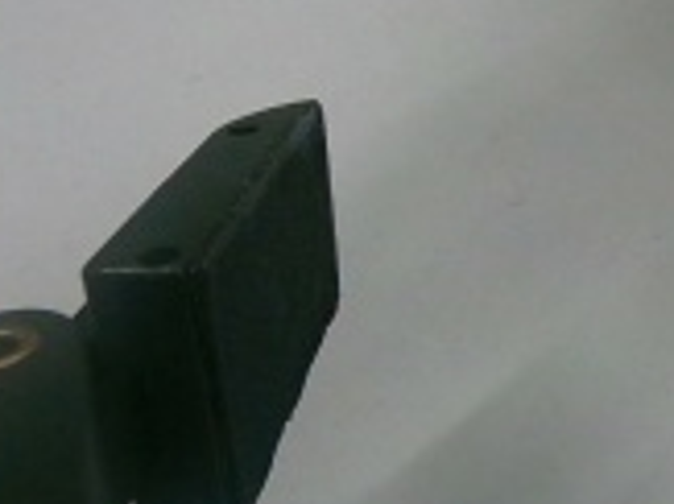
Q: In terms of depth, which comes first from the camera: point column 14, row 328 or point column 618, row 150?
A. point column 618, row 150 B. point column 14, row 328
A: B.
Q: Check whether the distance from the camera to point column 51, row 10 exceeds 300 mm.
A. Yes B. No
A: B.
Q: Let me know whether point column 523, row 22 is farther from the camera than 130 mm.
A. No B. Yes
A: B.
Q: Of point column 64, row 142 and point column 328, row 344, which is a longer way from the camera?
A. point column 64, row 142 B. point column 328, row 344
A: A.
